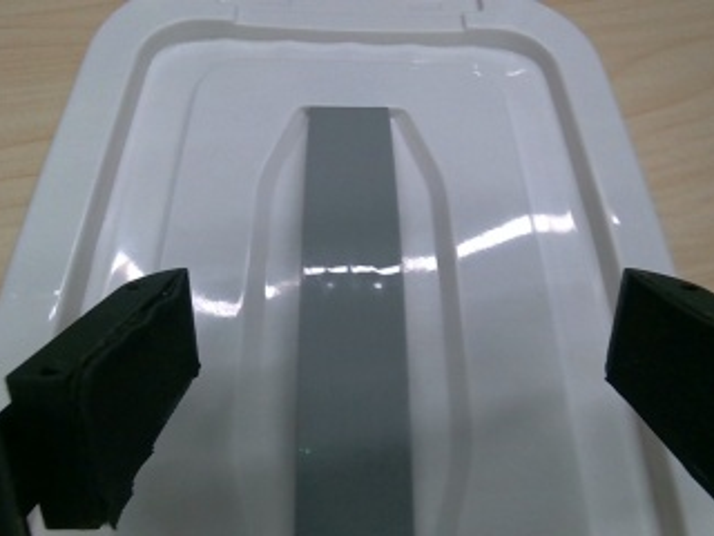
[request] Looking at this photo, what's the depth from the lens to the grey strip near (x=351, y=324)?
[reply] 128 millimeters
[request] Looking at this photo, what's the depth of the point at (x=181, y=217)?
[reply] 139 millimeters
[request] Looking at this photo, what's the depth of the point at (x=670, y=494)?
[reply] 113 millimeters
